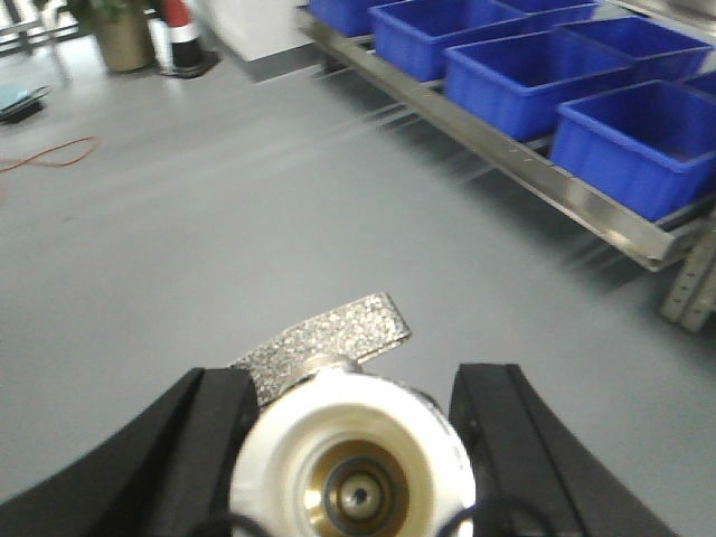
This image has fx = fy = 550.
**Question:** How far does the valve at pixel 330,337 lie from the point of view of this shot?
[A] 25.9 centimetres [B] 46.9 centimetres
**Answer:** A

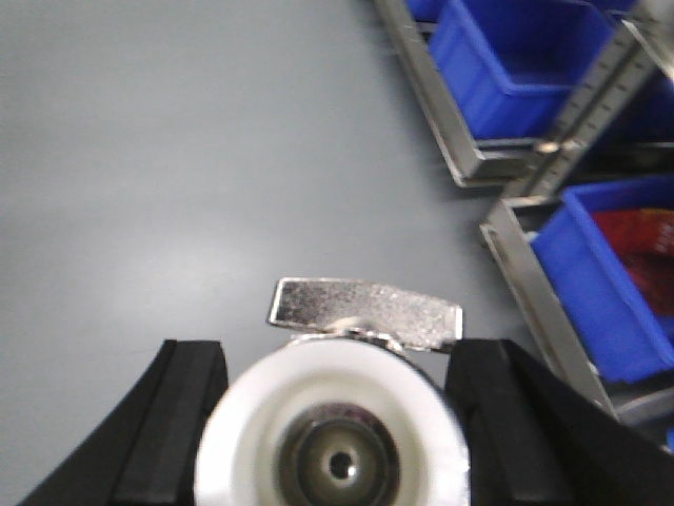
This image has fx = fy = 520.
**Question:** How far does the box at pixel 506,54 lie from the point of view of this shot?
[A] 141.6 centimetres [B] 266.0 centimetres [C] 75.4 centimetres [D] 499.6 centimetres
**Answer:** A

